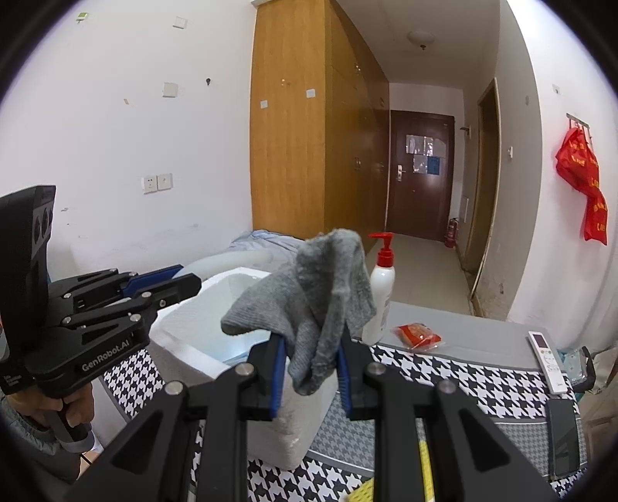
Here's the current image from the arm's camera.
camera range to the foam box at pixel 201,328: 260 millimeters.
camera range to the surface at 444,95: 2500 millimeters.
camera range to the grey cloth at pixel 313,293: 101 millimeters.
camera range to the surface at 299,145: 1366 millimeters.
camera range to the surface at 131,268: 938 millimeters.
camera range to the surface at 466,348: 360 millimeters.
